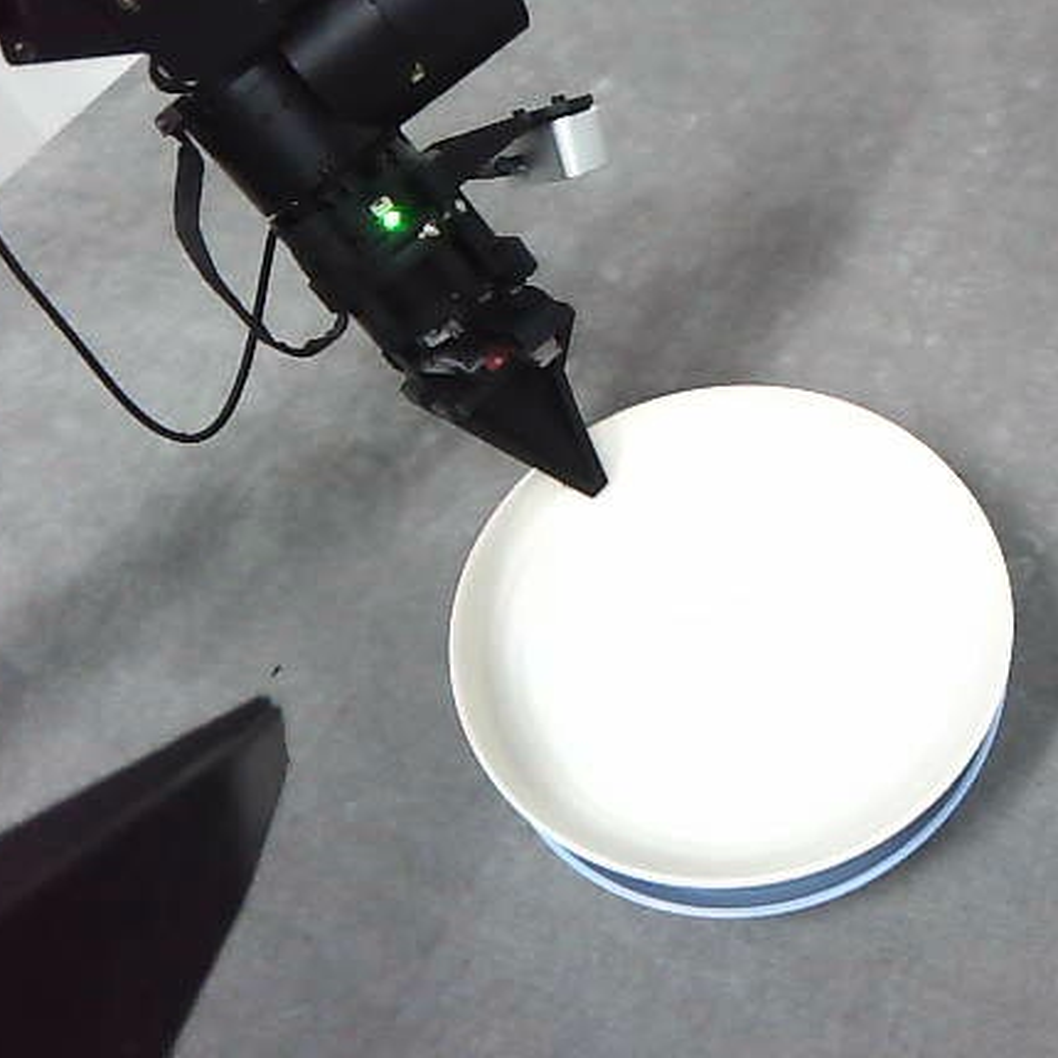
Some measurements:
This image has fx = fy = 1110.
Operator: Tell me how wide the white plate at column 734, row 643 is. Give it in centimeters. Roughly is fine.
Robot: approximately 20 centimeters
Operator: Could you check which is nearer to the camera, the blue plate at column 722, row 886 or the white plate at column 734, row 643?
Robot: the blue plate
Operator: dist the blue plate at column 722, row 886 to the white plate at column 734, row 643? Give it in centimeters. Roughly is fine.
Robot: approximately 10 centimeters
